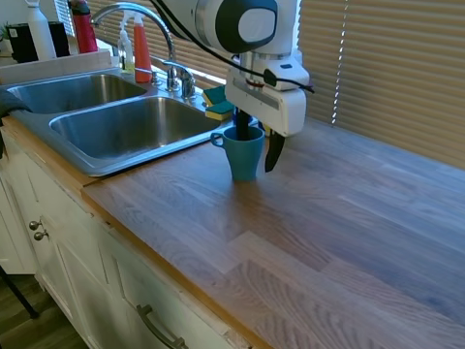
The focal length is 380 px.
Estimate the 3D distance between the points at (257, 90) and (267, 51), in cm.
8.1
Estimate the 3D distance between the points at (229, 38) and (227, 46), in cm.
1.3
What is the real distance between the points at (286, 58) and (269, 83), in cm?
5.5
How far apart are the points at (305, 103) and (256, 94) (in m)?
0.099
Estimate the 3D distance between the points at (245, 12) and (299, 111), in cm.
17.8
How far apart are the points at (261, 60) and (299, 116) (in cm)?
10.9
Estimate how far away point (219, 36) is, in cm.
52.4
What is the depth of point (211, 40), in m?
0.541
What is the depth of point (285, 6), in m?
0.572
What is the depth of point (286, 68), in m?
0.606
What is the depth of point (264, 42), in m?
0.569
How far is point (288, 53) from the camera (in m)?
0.622
